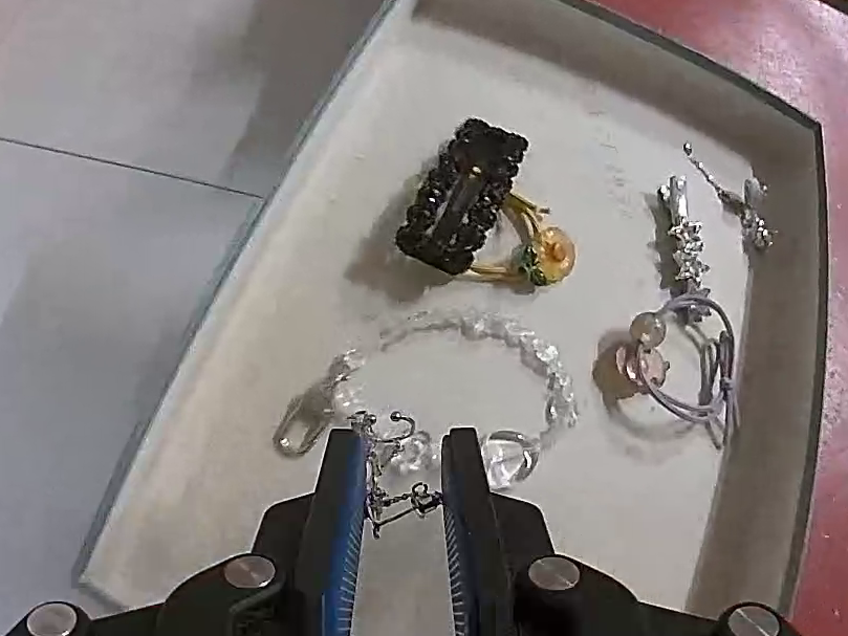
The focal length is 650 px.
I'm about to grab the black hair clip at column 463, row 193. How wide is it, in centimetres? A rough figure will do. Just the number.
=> 3
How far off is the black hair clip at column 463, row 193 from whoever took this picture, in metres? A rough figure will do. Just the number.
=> 0.23
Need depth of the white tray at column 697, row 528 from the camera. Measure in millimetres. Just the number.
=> 204
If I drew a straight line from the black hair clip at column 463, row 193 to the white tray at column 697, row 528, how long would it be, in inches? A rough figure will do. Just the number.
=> 6
